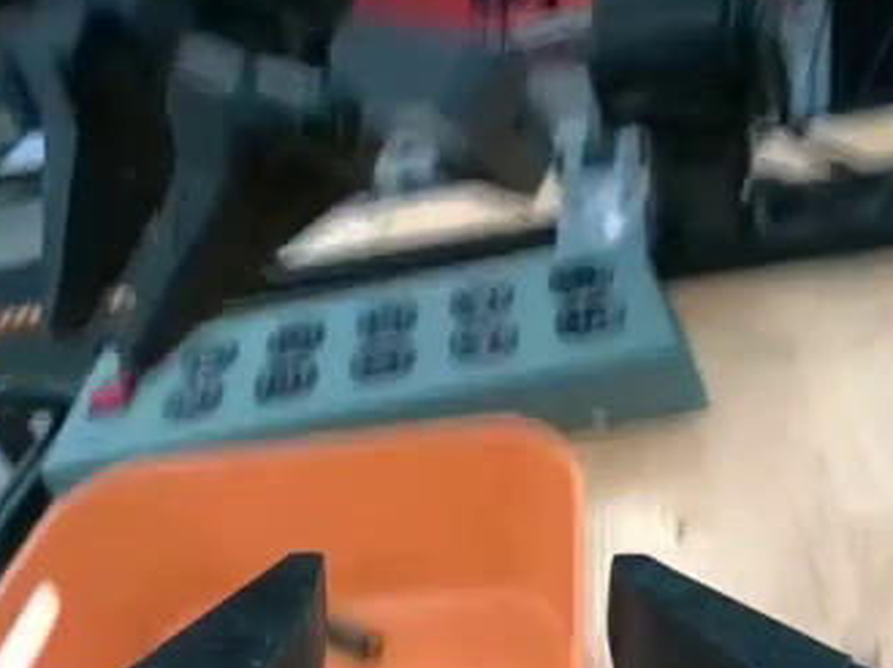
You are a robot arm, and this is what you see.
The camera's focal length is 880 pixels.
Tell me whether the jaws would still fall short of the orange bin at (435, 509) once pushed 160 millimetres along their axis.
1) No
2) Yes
2
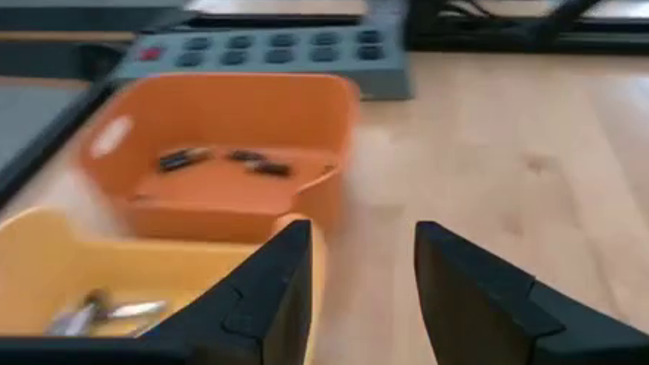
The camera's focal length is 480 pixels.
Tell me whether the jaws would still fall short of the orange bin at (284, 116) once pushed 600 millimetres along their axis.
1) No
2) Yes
1
